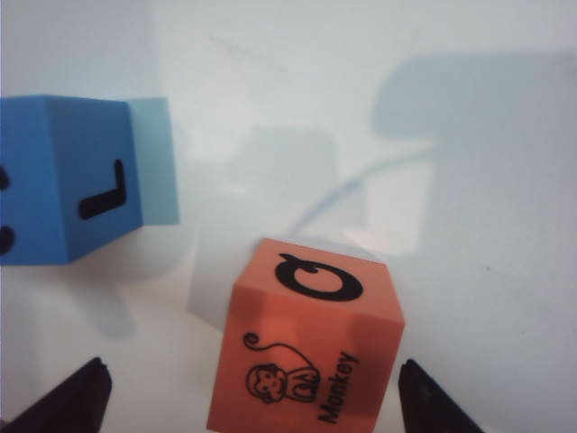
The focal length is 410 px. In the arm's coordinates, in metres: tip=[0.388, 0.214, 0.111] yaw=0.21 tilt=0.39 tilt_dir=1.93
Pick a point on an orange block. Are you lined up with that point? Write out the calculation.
Orange block: at (306, 347)
Going straight down, the gripper lands at: (269, 329)
Offset right in the picture ≈ 0.011 m
Offset up in the picture ≈ -0.005 m
Picture right, in the arm's axes = (cos(yaw), sin(yaw)) = (cos(0.21), sin(0.21)) = (0.978, 0.208)
Picture up, in the arm's axes = (-sin(yaw), cos(yaw)) = (-0.208, 0.978)
Move = offset right × picture right + offset up × picture up = 0.011 × (0.978, 0.208) + (-0.005) × (-0.208, 0.978) = (0.012, -0.003) m
Goal = tip + move = (0.388, 0.214) + (0.012, -0.003) = (0.400, 0.211) m
Distance to move = √(0.012² + (-0.003)²) = 0.012 m
Lined up (within 0.02 m)? 0.012 < 0.02, so yes
